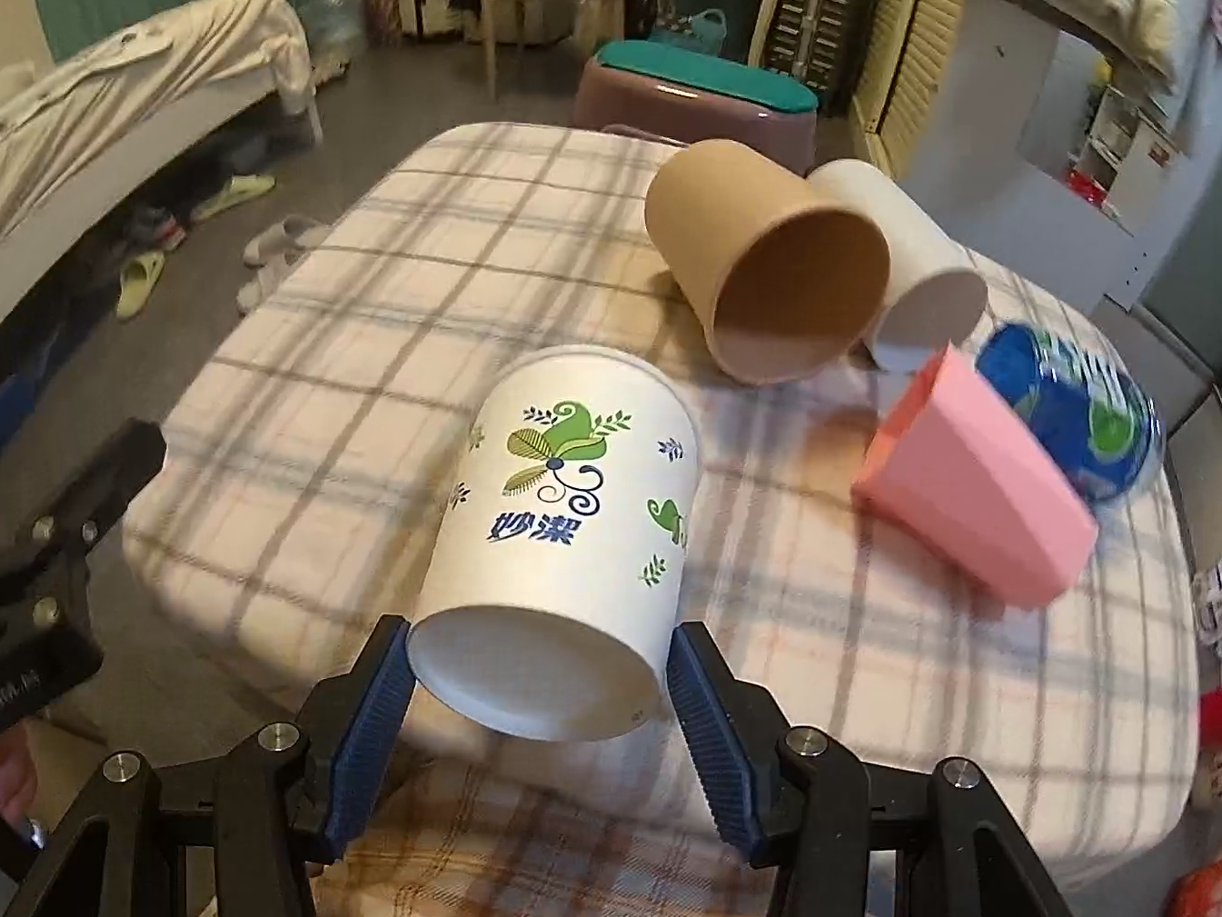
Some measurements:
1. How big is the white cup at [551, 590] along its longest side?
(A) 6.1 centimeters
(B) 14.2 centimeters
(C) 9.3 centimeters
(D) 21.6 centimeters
C
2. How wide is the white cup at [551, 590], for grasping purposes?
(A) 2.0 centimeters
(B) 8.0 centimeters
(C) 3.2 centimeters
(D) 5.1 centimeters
D
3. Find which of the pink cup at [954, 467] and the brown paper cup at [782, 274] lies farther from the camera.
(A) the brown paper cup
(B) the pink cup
A
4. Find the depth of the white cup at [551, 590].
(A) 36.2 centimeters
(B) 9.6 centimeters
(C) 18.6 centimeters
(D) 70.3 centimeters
B
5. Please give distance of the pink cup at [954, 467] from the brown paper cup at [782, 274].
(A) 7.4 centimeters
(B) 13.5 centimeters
B
